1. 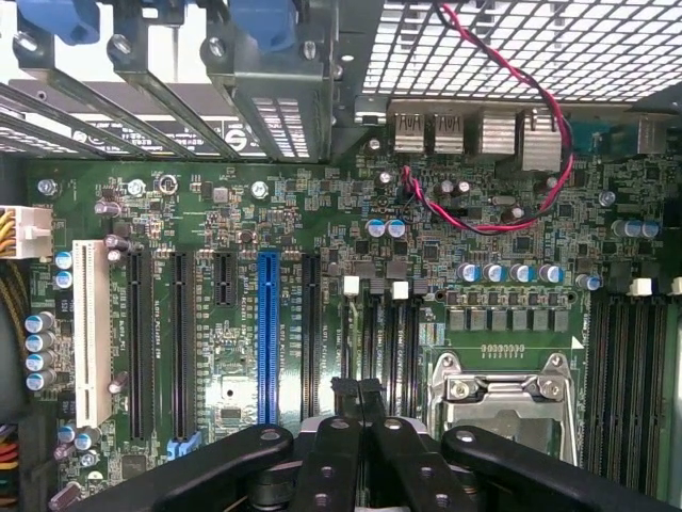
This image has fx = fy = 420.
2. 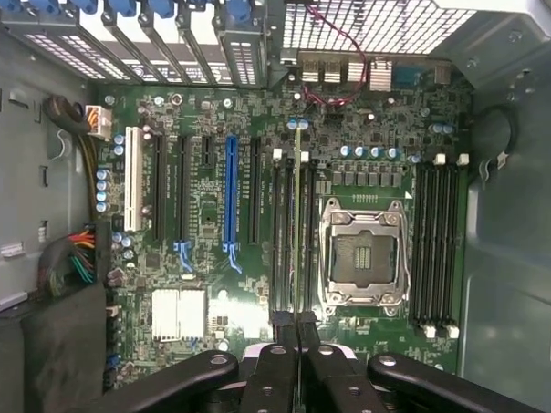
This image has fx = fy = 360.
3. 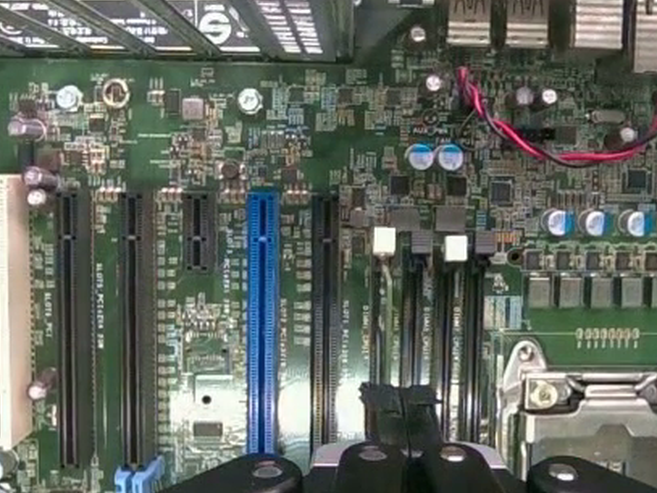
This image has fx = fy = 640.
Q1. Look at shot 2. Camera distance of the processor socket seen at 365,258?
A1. Roughly 31.1cm.

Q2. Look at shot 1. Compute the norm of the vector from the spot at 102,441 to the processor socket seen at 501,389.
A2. 19.7cm or so.

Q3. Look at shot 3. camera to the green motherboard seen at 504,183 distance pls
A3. Somewhere near 20.6cm.

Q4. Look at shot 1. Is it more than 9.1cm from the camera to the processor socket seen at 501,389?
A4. yep

